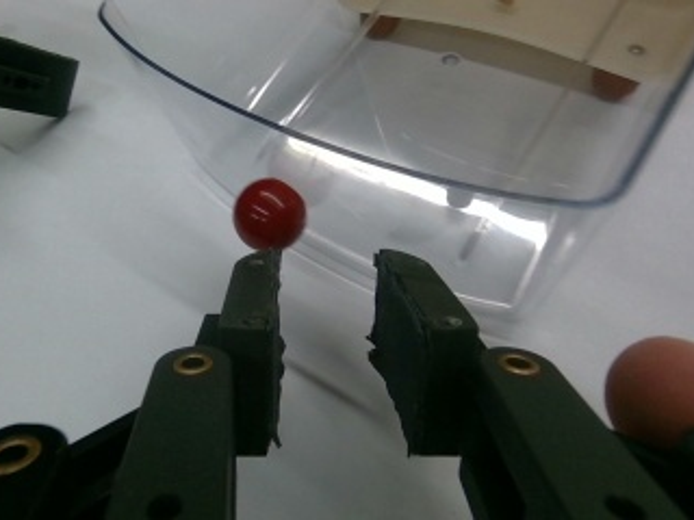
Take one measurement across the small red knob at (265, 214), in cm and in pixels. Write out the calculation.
Physical span ≈ 1.7 cm
Edges: (233, 214), (306, 214)
Span in pixels = 306 − 233 = 73 px
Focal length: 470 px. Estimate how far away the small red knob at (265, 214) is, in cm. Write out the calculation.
Distance = focal length × physical span / span in pixels = 470 × 1.7 / 73 = 10.9 cm
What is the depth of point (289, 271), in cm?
14.3
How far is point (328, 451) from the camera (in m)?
0.112
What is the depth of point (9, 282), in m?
0.153
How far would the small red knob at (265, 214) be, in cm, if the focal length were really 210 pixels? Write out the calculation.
Distance = focal length × physical span / span in pixels = 210 × 1.7 / 73 = 4.9 cm
